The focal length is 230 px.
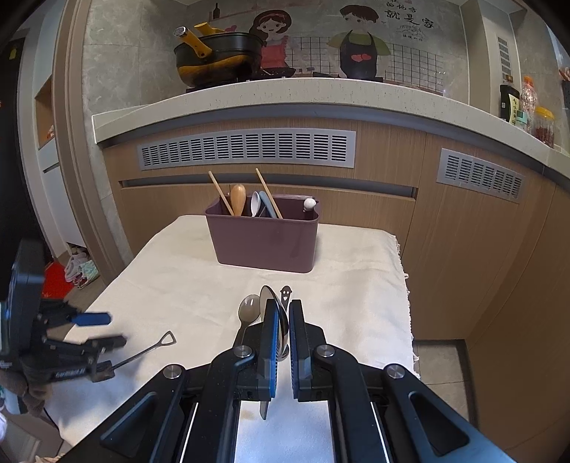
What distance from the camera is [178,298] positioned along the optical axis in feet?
1.113

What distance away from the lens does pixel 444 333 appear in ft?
2.052

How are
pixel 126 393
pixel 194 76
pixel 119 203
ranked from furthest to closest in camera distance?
pixel 119 203 > pixel 194 76 > pixel 126 393

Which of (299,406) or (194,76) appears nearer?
(299,406)

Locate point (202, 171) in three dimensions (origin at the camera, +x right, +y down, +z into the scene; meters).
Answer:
(-0.209, -0.156, 0.547)

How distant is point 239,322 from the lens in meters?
0.302

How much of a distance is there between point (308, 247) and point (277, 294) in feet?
0.290

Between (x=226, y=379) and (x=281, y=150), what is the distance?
47.7cm

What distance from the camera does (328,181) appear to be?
49.7 cm

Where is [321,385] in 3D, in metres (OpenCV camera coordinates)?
(0.012, 0.048, 0.059)

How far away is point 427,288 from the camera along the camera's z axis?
555 mm

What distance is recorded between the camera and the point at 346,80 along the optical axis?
1.162 ft

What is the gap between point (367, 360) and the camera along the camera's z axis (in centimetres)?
22.9

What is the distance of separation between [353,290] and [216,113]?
47.0 centimetres

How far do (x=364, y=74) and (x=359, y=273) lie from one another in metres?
0.877

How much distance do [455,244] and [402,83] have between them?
2.406 ft

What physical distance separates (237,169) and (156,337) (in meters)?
0.401

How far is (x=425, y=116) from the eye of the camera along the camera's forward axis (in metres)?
0.344

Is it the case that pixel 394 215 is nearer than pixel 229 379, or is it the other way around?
pixel 229 379

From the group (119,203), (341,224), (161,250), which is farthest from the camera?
(119,203)

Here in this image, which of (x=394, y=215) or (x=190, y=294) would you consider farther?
(x=394, y=215)

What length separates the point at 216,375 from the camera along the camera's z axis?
5.9 centimetres

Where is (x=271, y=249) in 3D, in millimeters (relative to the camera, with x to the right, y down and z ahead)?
(-22, 30, 376)
